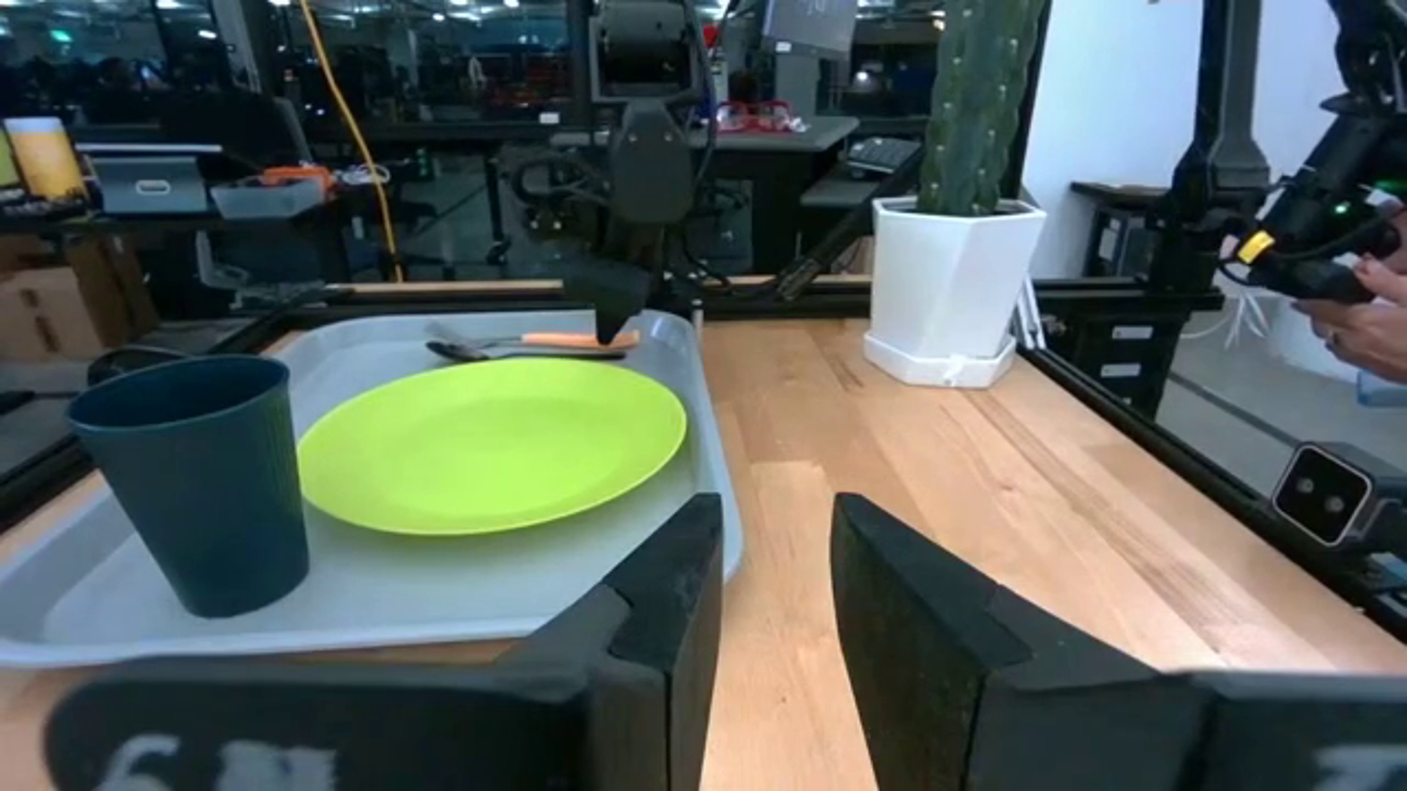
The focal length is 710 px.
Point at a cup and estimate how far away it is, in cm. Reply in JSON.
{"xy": [183, 427], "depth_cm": 28.1}
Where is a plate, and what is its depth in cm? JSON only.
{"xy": [480, 447], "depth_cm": 47.9}
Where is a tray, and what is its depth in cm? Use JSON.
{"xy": [399, 589], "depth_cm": 35.0}
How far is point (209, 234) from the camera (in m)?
1.847
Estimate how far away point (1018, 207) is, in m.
0.577
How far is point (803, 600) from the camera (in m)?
0.343
